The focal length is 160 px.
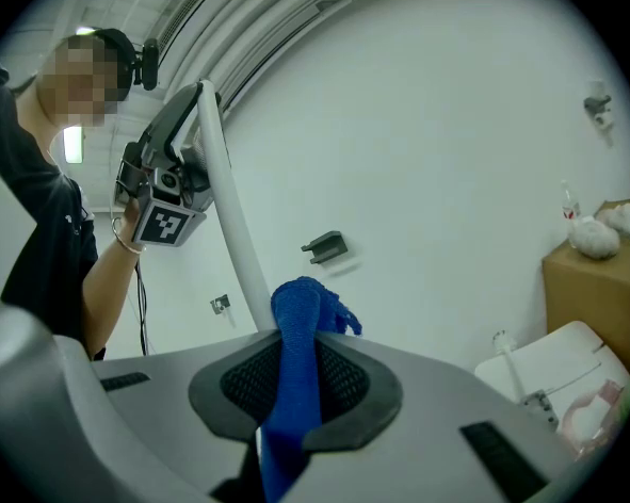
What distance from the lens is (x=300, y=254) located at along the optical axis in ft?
2.801

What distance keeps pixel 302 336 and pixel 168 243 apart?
16.5 cm

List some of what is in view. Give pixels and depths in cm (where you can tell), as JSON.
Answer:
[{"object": "white handle", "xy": [230, 208]}, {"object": "blue cloth", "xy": [303, 325], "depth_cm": 9.7}]

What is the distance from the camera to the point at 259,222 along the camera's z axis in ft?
3.271

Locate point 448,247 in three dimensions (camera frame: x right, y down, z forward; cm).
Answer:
(50.1, -1.5, 51.7)

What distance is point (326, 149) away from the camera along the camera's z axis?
73.2cm

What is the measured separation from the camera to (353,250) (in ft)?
2.333

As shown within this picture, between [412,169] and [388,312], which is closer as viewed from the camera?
[412,169]

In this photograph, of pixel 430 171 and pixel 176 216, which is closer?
pixel 176 216

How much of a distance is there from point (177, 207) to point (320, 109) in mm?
977

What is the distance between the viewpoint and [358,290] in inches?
27.96

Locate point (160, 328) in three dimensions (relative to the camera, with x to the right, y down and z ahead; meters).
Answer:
(-2.000, 1.024, 1.434)

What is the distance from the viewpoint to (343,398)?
2.67 inches

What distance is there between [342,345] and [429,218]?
650 millimetres

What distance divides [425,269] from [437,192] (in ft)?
0.971

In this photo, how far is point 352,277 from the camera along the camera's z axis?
72.2 centimetres

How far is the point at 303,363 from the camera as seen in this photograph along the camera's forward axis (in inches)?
3.37

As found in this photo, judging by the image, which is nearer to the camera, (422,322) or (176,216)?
(176,216)
